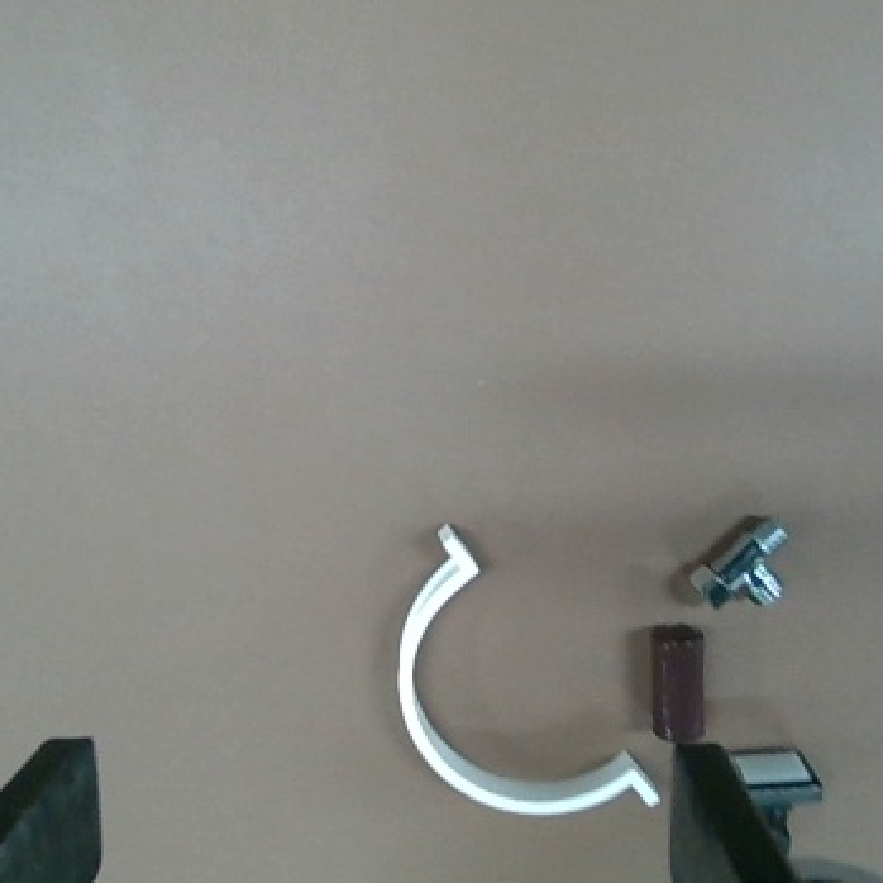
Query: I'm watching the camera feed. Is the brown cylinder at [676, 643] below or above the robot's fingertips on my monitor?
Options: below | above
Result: above
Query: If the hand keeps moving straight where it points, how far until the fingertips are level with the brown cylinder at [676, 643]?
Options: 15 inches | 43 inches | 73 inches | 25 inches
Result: 15 inches
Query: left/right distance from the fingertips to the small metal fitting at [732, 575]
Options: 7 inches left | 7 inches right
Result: 7 inches right
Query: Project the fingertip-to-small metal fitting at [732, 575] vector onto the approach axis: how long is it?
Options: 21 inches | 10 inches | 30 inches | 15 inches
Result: 15 inches
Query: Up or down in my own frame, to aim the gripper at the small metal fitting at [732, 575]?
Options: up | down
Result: down
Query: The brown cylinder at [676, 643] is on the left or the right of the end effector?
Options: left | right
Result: right
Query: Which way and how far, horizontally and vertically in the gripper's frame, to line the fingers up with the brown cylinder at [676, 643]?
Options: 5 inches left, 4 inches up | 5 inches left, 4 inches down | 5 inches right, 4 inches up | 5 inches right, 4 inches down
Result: 5 inches right, 4 inches down
